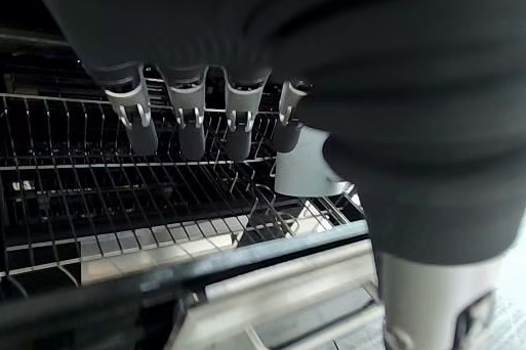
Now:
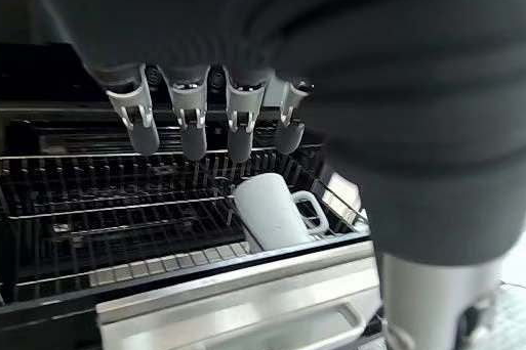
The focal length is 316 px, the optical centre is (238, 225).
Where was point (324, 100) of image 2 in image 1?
on the gripper
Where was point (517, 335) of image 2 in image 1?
hidden
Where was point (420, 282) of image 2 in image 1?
on the gripper
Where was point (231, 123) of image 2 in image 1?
on the gripper
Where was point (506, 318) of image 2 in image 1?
hidden
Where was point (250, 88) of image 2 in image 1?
on the gripper
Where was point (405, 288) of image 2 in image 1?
on the gripper
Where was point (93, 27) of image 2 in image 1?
on the gripper
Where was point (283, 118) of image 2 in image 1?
on the gripper
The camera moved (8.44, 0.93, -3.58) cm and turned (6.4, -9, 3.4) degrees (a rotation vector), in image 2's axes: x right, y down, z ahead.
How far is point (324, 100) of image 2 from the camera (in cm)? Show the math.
Match in image 1: it moves with the camera, so can't triangulate
Estimated depth ≈ 6.0 cm
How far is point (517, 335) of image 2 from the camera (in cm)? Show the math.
Match in image 1: hidden, so can't triangulate
Estimated depth ≈ 104.4 cm
